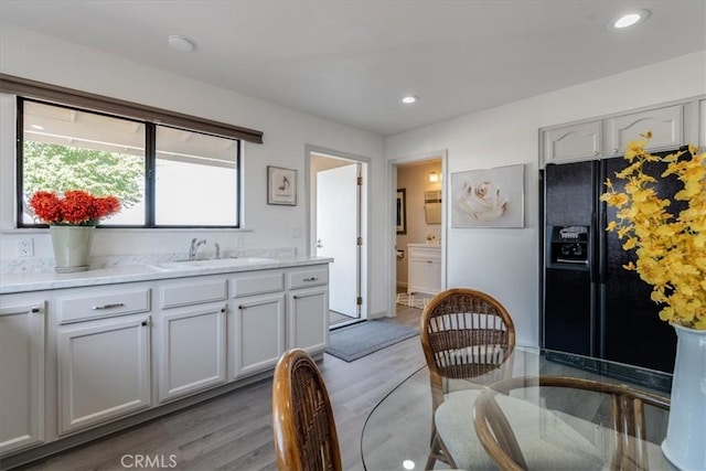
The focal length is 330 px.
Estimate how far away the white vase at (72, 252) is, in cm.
198.8
